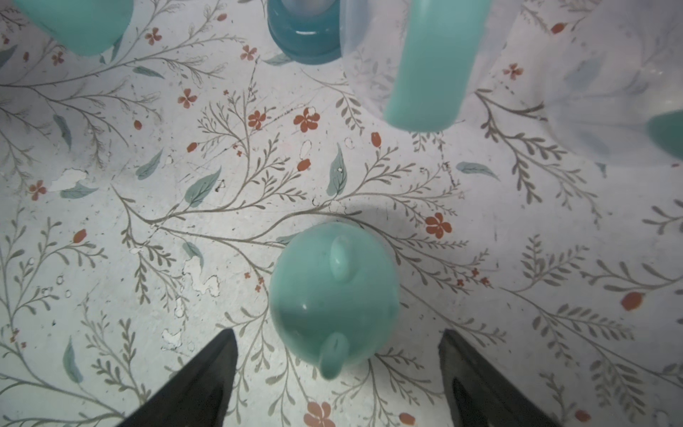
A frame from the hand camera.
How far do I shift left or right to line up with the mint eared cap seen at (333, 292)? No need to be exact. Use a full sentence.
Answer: Centering the tool tip on the mint eared cap seen at (333, 292) calls for a sideways translation of 3 millimeters left.
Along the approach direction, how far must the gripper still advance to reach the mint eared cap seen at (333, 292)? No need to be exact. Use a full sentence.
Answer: The mint eared cap seen at (333, 292) lies ahead of the gripper tips, along the gripper axis, by 8 millimeters.
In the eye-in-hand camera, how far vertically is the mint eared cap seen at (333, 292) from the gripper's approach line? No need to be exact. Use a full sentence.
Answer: To line the gripper up with the mint eared cap seen at (333, 292) in its own frame, it must move 18 millimeters up.
